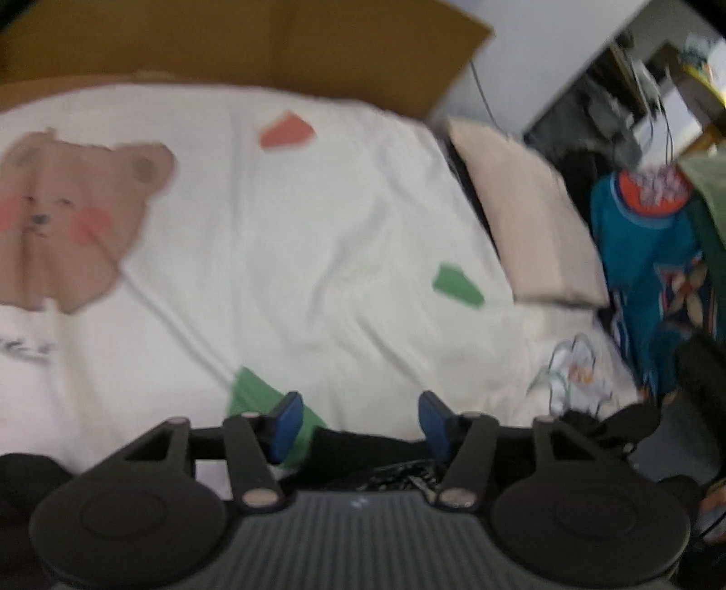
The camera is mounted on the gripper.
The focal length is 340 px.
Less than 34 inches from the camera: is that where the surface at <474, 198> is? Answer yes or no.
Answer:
yes
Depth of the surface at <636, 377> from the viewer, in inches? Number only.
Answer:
15.5
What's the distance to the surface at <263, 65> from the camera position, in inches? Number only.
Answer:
13.5
